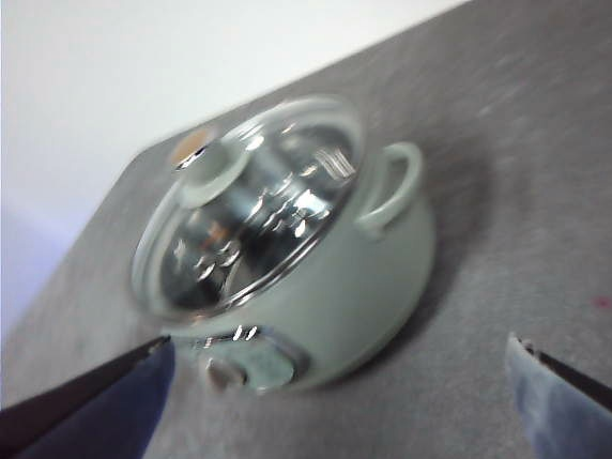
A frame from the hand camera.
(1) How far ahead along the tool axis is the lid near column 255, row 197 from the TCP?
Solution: 36.0 centimetres.
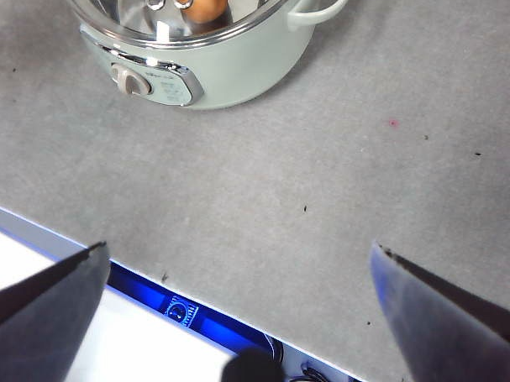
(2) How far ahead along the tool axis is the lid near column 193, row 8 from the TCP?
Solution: 28.2 centimetres.
